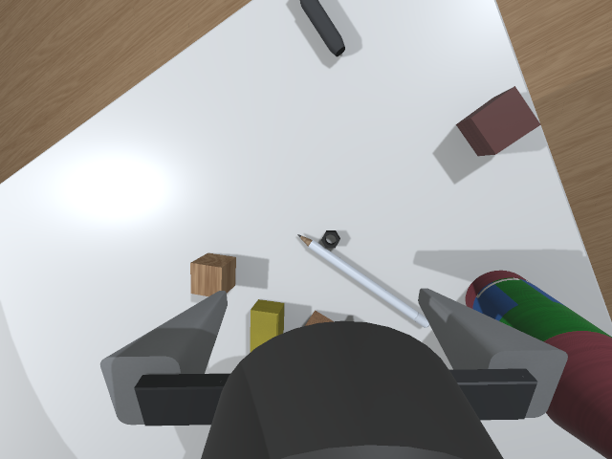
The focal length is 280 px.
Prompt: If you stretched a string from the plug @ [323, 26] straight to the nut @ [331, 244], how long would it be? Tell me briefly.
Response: 15.0 centimetres or so.

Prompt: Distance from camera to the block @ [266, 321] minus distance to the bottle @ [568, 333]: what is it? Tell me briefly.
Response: Close to 9.7 centimetres.

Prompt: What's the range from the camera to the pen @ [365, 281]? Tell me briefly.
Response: It's about 21.9 centimetres away.

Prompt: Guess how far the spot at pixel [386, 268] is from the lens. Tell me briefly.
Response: That's 22.1 centimetres.

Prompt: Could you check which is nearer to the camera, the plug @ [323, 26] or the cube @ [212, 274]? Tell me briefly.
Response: That's the plug.

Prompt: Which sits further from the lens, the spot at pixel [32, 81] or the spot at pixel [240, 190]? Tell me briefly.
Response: The spot at pixel [32, 81] is more distant.

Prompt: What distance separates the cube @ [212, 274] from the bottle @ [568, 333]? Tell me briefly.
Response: 21.6 centimetres

